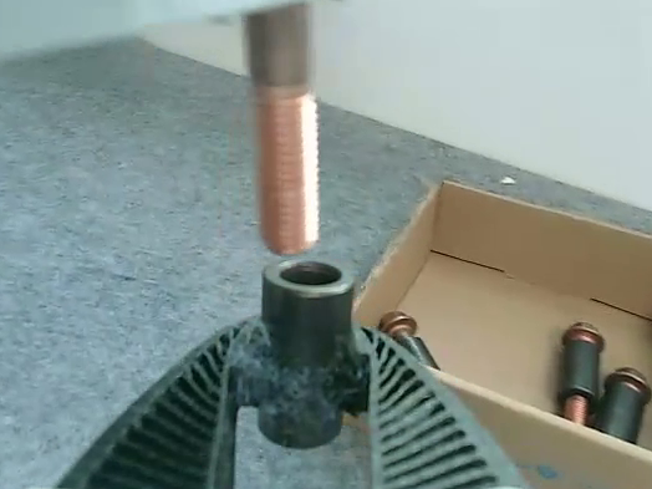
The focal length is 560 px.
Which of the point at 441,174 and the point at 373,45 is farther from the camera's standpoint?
the point at 373,45

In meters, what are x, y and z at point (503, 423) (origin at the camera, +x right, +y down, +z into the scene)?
(0.066, 0.067, 0.211)

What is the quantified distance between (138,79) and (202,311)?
383 millimetres

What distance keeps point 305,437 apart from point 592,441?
0.13 metres

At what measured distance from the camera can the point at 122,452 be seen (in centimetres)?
8.4

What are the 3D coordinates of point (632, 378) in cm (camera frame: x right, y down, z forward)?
(14.2, 6.2, 26.1)

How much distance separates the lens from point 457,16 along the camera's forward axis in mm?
455

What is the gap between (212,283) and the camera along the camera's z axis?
0.33 metres

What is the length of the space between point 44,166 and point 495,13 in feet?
1.22

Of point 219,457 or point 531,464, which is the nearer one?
point 219,457

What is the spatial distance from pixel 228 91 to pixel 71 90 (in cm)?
15.4

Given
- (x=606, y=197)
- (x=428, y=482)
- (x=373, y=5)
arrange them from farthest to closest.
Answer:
(x=373, y=5), (x=606, y=197), (x=428, y=482)

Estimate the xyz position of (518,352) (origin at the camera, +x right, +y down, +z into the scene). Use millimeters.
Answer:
(101, 57, 297)

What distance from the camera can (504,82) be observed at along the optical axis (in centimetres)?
45.5

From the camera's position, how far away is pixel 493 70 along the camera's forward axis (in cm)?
45.6

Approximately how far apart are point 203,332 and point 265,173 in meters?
0.22

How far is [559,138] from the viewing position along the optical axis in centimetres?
44.9

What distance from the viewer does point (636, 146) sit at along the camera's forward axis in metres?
0.42

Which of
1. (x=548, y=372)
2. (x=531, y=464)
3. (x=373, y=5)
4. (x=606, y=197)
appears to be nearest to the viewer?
(x=531, y=464)

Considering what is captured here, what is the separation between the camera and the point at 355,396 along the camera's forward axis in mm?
109

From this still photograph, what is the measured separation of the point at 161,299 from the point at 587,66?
1.129ft

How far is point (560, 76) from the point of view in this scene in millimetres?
427

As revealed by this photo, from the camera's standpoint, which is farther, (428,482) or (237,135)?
(237,135)
